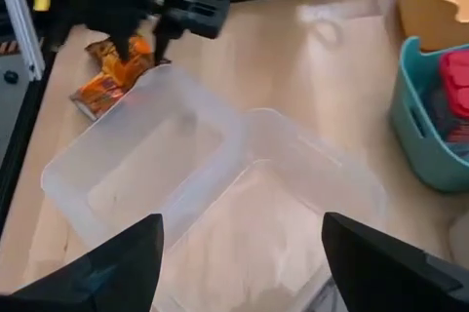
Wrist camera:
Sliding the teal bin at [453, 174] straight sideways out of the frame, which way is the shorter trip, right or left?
Right
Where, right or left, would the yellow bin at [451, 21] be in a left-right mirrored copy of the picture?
Left
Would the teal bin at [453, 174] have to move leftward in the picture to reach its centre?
Yes
